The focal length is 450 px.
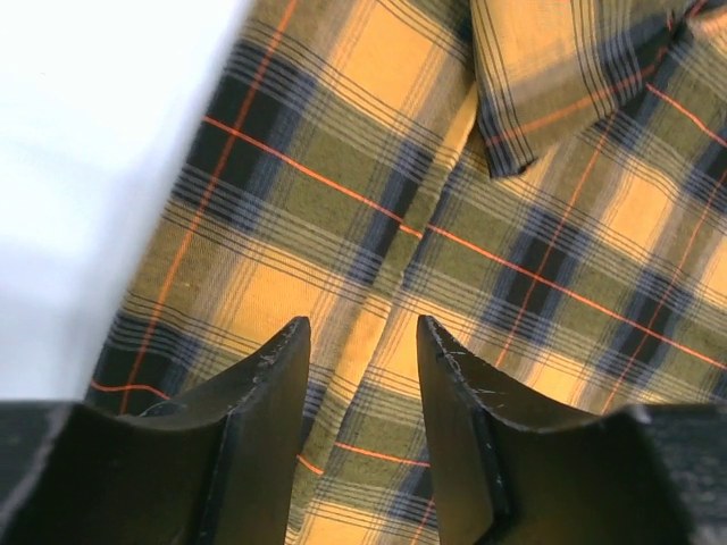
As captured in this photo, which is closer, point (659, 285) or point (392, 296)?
point (392, 296)

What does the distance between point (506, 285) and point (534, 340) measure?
43 millimetres

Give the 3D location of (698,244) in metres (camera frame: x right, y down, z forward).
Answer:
(0.232, -0.015, 0.302)

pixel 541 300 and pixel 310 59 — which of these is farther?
pixel 541 300

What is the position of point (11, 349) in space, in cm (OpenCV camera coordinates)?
(-17.0, 4.0, 20.9)

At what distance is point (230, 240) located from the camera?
0.661 feet

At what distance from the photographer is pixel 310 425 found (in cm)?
23.1

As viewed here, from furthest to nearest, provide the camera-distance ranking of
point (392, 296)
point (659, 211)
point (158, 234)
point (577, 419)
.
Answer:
point (659, 211)
point (392, 296)
point (158, 234)
point (577, 419)

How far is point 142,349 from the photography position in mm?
204

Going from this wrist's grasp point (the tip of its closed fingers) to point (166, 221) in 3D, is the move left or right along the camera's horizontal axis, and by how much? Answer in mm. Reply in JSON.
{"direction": "left", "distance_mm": 88}

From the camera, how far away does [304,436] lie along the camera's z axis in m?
0.230

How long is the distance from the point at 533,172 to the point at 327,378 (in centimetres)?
16.8

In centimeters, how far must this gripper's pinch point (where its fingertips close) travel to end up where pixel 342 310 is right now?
7.9

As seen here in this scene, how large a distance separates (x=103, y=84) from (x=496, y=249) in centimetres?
22.1

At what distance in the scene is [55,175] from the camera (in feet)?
0.666

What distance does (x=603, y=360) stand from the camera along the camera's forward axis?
0.299 m

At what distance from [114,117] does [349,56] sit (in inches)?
4.49

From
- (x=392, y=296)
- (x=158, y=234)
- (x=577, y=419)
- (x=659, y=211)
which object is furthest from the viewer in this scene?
(x=659, y=211)

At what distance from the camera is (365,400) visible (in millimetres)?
253

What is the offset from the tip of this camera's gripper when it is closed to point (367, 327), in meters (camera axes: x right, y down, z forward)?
(0.003, 0.014, 0.084)

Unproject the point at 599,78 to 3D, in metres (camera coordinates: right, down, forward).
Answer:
(0.123, -0.098, 0.229)

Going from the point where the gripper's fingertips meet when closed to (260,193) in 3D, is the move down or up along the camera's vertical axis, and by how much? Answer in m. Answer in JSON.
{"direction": "up", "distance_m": 0.051}

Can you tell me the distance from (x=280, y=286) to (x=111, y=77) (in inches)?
4.86

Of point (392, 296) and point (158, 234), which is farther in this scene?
point (392, 296)

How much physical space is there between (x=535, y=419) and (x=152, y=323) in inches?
7.30

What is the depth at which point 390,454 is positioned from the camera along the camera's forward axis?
26.4 cm

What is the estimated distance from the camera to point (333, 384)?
229mm
